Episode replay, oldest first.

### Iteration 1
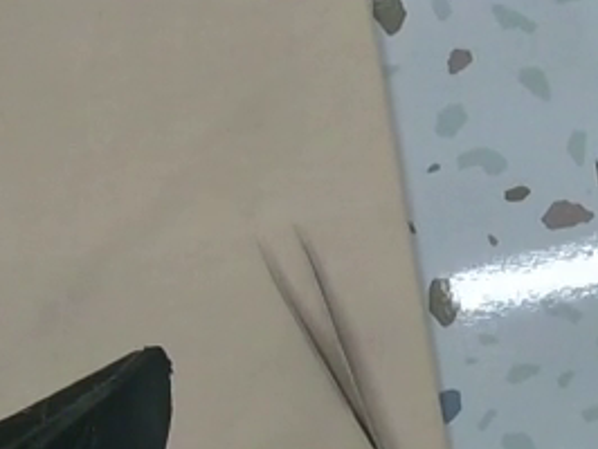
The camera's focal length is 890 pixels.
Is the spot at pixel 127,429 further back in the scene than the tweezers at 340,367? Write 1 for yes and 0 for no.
0
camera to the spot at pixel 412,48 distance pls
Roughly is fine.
Its depth is about 35 centimetres.
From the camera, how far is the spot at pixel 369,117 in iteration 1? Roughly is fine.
Around 35 centimetres.
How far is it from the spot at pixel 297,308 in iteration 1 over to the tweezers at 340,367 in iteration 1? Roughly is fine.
3 centimetres or so.

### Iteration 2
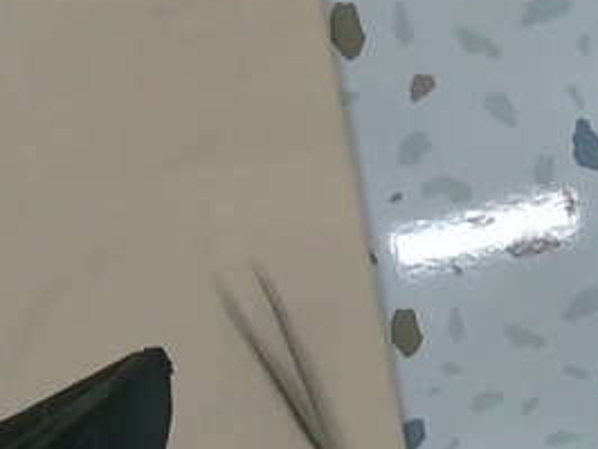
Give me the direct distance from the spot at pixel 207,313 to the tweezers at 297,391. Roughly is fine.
Approximately 5 centimetres.

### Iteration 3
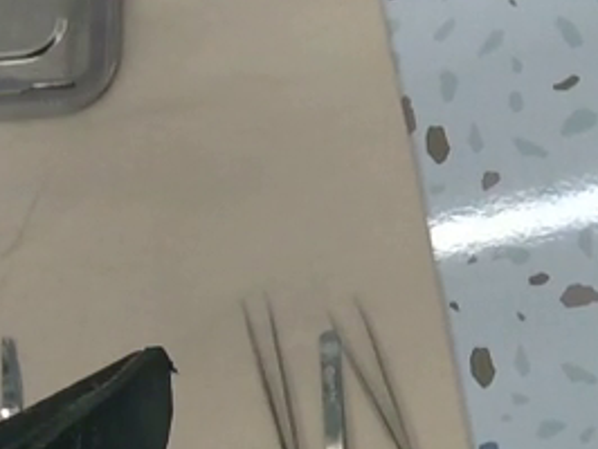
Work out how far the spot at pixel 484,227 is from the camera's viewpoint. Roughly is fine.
The depth is 45 centimetres.
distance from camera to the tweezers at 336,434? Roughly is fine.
Estimated at 45 centimetres.
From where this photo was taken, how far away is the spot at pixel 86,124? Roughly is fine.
The camera is 51 centimetres from the spot at pixel 86,124.
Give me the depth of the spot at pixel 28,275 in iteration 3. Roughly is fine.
Somewhere near 50 centimetres.
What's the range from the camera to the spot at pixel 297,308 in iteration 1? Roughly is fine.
The camera is 36 centimetres from the spot at pixel 297,308 in iteration 1.
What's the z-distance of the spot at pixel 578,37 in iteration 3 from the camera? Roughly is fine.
About 45 centimetres.
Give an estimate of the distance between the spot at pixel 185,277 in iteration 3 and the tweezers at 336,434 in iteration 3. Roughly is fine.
About 12 centimetres, straight-line.
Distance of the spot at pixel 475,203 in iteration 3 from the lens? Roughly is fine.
Looks like 45 centimetres.
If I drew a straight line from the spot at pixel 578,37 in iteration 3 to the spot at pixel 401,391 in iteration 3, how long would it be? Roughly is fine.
roughly 21 centimetres
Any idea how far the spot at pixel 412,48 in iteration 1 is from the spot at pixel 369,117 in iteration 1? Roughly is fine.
approx 3 centimetres
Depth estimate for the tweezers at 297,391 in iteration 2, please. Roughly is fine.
It's about 35 centimetres away.
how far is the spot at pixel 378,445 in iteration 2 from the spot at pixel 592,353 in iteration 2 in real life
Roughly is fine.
Just about 10 centimetres.
